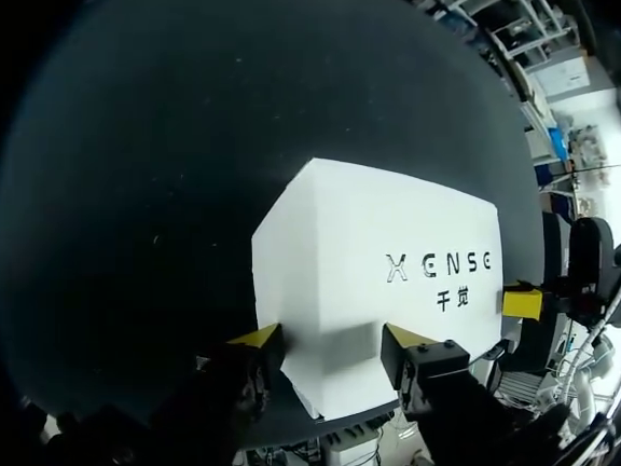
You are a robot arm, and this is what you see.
Of the surface at [341, 114] and the surface at [422, 97], the camera is closer to the surface at [341, 114].
In camera coordinates, the surface at [246, 122] has a depth of 14.2cm.
The camera depth at the surface at [292, 223] is 11.5cm.
The distance from the camera to the surface at [490, 370] is 93.0cm.
The distance between the lens and the surface at [295, 374] is 10.8cm.
The distance from the camera to the surface at [321, 191] is 10.7cm.
Going straight from the surface at [246, 122] to the surface at [422, 97] covers 20.3cm.
The segment joining the surface at [292, 223] and the surface at [295, 374] has a length of 8.2cm.
